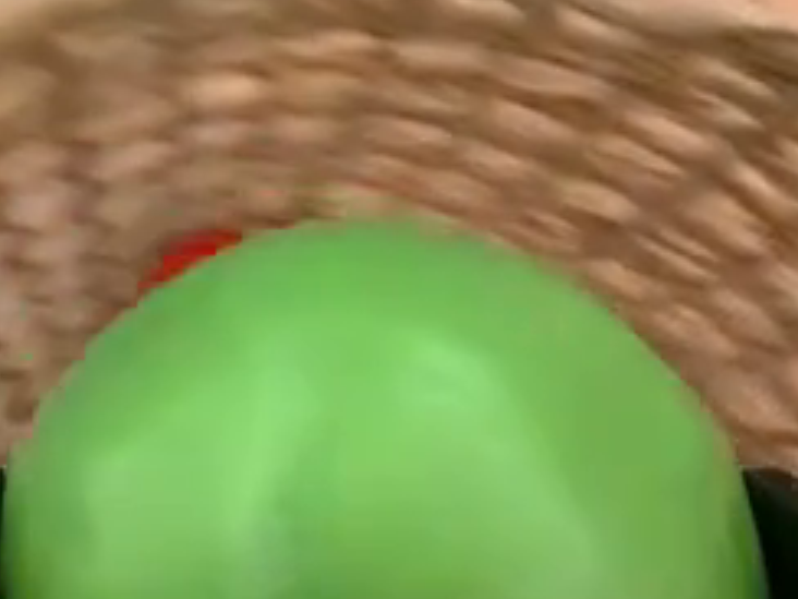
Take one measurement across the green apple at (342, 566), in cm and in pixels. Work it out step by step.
Physical size ≈ 6.6 cm
Opposite edges: (1, 566), (763, 566)
Size in pixels = 763 − 1 = 762 px
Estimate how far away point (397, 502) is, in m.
0.079
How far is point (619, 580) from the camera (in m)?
0.080
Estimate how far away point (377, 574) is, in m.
0.077
